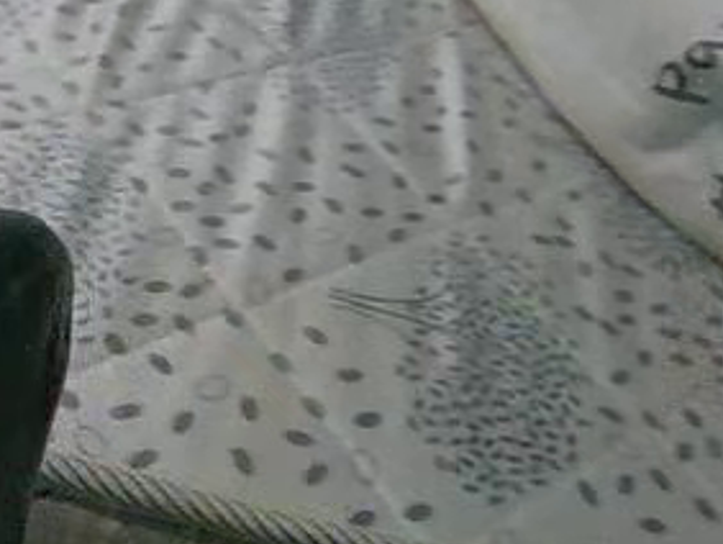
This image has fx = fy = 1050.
Q: Okay, pixel <644, 114> versus pixel <496, 514>: which one's closer to the camera?
(A) pixel <496, 514>
(B) pixel <644, 114>
A: (A) pixel <496, 514>
Q: Say the depth of pixel <232, 204>.
(A) 37.1 centimeters
(B) 121.8 centimeters
(C) 67.2 centimeters
A: (A) 37.1 centimeters
Q: How far is pixel <173, 268> from where the picture was taken?
(A) 10.3 centimeters
(B) 63.1 centimeters
(C) 34.5 centimeters
(D) 18.8 centimeters
A: (C) 34.5 centimeters
Q: Checking: how far is pixel <616, 219> from my camera right now?
(A) 20.4 centimeters
(B) 43.0 centimeters
(C) 4.6 centimeters
(D) 9.7 centimeters
A: (B) 43.0 centimeters
Q: Checking: how far is pixel <511, 309> from my camera right now?
(A) 388.7 centimeters
(B) 37.7 centimeters
(C) 178.6 centimeters
(D) 82.1 centimeters
A: (B) 37.7 centimeters
Q: How far does pixel <283, 517> lie from the point of view of this shot?
(A) 30.0 centimeters
(B) 6.4 centimeters
(C) 10.7 centimeters
(D) 17.9 centimeters
A: (A) 30.0 centimeters
Q: Checking: how far is pixel <616, 219> from pixel <644, 114>?
(A) 7.4 centimeters
(B) 4.4 centimeters
A: (B) 4.4 centimeters
Q: Pixel <173, 268> and pixel <283, 517>: distance?
(A) 4.5 centimeters
(B) 9.3 centimeters
A: (B) 9.3 centimeters
